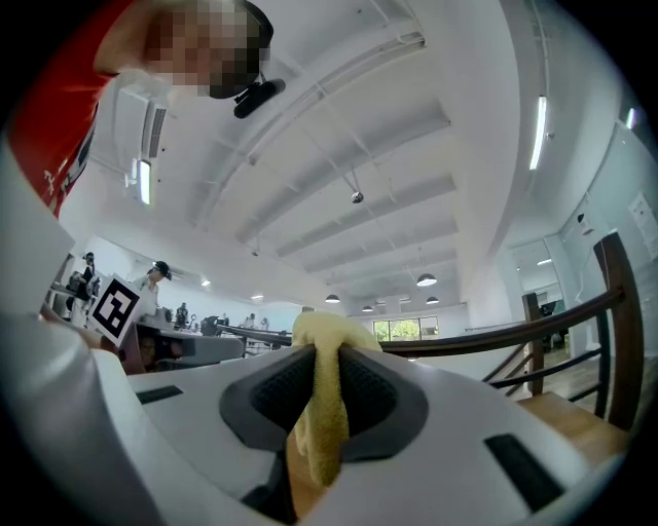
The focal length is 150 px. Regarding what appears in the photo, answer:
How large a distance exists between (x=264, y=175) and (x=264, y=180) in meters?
0.122

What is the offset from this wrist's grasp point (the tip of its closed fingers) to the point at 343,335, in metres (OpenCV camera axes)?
(0.019, -0.001, 0.005)

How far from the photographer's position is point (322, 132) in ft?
6.333

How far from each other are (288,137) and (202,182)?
2.026 metres

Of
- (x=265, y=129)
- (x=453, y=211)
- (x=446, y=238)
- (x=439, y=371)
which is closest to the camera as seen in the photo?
(x=439, y=371)

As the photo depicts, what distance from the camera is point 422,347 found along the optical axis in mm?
592

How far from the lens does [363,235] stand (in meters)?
4.383

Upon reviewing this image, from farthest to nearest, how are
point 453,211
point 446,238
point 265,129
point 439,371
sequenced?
1. point 446,238
2. point 453,211
3. point 265,129
4. point 439,371

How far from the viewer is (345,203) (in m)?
3.426

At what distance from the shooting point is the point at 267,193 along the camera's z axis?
3.020 m

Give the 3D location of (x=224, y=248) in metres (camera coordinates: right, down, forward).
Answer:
(-3.169, -0.579, 4.226)

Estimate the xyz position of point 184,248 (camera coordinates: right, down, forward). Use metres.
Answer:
(-3.982, -0.524, 3.377)

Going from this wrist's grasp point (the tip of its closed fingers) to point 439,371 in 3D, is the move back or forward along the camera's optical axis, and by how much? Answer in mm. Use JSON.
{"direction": "back", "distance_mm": 48}

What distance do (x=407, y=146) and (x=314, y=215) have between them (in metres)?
2.506

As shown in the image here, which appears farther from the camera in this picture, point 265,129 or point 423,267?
point 423,267

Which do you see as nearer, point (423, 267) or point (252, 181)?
point (252, 181)

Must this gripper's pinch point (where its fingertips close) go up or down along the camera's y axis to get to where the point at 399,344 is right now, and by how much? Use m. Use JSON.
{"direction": "down", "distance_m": 0.324}

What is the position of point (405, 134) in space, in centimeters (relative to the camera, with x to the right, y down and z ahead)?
(123.6, -211.7, 185.7)

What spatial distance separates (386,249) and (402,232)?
741 millimetres

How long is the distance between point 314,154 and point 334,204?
1307mm

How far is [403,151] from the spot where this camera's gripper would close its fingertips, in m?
3.188

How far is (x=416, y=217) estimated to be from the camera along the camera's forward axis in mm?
3526

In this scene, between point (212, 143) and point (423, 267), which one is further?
point (423, 267)

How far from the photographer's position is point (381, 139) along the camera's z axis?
2014 millimetres

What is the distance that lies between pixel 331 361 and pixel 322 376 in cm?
1.4

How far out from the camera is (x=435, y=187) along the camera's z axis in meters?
2.776

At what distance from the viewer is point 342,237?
4499 mm
